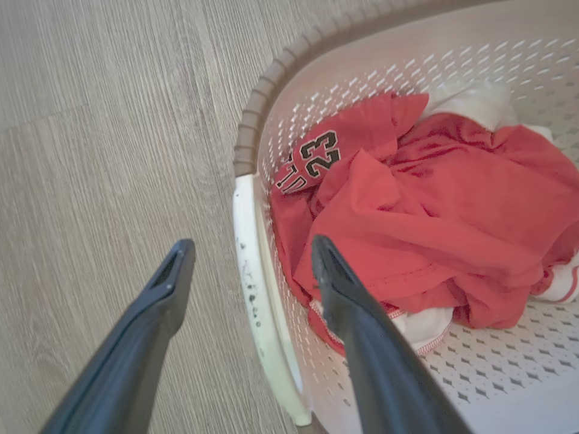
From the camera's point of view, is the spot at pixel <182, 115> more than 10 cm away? yes
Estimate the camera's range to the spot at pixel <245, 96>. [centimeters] 28.4 cm
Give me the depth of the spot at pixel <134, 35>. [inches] 10.7 in
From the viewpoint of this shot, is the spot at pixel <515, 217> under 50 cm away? yes
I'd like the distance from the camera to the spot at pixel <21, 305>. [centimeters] 26.3 cm
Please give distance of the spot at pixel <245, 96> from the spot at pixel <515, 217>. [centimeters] 25.4 cm
